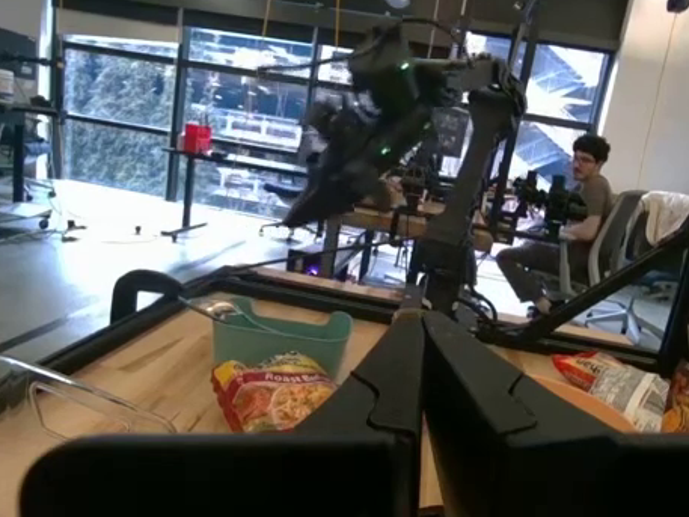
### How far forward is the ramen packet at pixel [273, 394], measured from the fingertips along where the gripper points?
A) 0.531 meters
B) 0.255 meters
B)

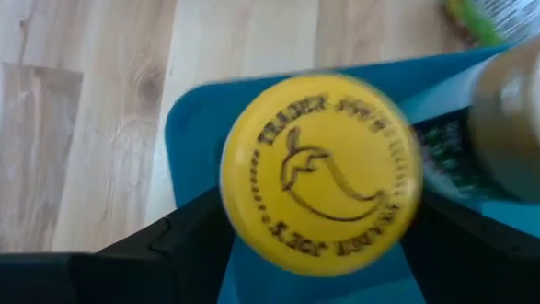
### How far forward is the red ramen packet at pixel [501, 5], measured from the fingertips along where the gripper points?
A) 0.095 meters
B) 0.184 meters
A)

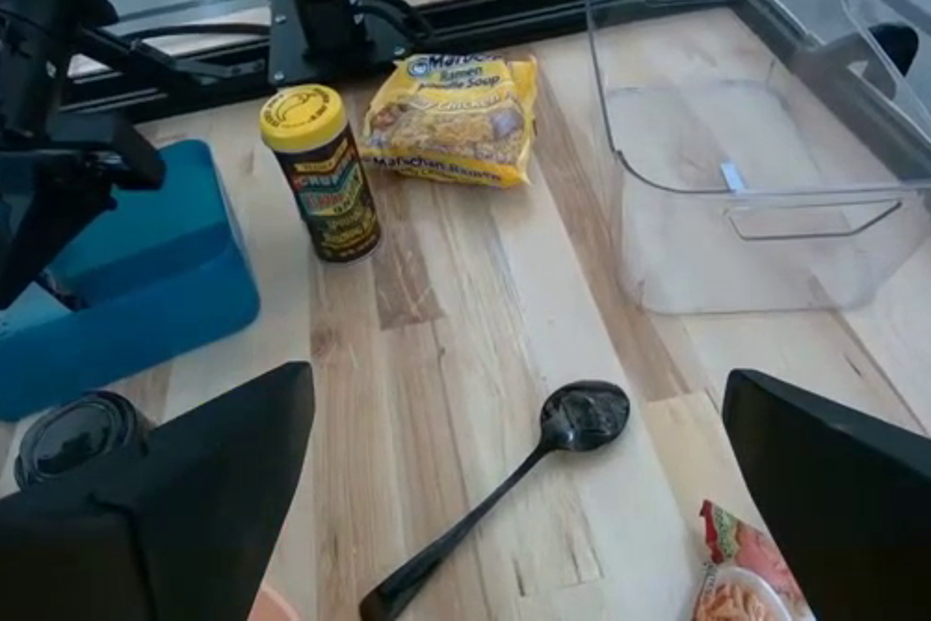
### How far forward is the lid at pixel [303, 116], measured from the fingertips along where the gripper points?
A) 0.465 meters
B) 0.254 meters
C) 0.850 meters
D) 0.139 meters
B)

